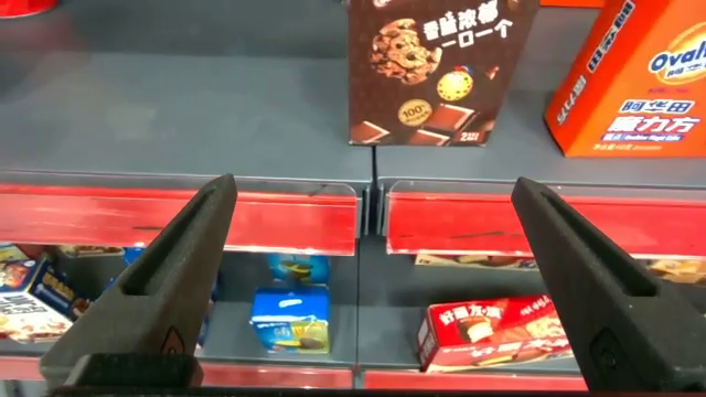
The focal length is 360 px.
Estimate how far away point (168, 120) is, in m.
0.255
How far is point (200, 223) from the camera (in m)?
0.095
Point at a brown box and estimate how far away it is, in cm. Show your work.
Position in the image: (435, 49)
Endpoints: (350, 72), (511, 72)
Size in pixels = 511 - 350 = 161 px
Physical size ≈ 8.8 cm
Depth = focal length × physical size / size in pixels = 360 × 8.8 / 161 = 19.7 cm
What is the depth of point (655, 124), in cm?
20.8
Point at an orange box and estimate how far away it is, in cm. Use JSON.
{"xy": [626, 110], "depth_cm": 20.1}
